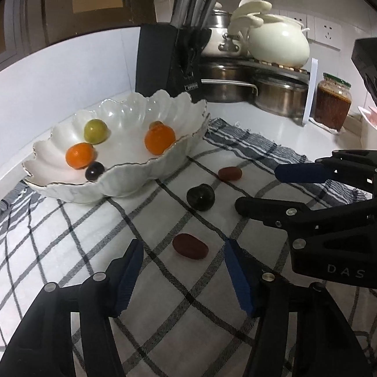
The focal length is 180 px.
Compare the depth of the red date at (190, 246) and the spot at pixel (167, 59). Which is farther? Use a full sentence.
Measured from the camera, the farther of the red date at (190, 246) and the spot at pixel (167, 59) is the spot at pixel (167, 59).

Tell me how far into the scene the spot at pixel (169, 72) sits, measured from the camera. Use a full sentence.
The photo places the spot at pixel (169, 72) at a depth of 0.287 m.

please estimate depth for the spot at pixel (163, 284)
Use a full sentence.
The depth at the spot at pixel (163, 284) is 0.131 m.

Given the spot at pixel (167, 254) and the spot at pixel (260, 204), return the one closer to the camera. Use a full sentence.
Of the spot at pixel (260, 204) and the spot at pixel (167, 254), the one nearer the lens is the spot at pixel (260, 204).

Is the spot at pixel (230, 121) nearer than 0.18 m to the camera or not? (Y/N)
N

